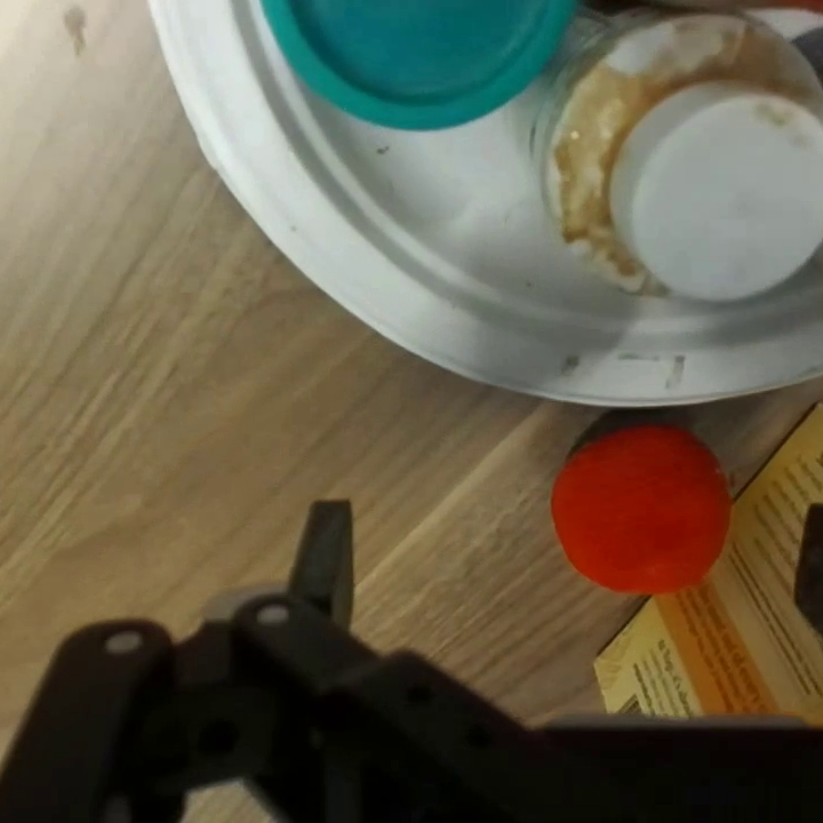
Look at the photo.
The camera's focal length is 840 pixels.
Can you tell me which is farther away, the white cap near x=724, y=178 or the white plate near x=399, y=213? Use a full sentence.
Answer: Comparing the white plate near x=399, y=213 and the white cap near x=724, y=178, the more distant object is the white plate.
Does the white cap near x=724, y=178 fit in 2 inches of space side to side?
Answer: Yes
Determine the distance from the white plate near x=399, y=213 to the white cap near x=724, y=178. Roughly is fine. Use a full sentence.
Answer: A string stretched from the white plate near x=399, y=213 to the white cap near x=724, y=178 would measure 10 centimeters.
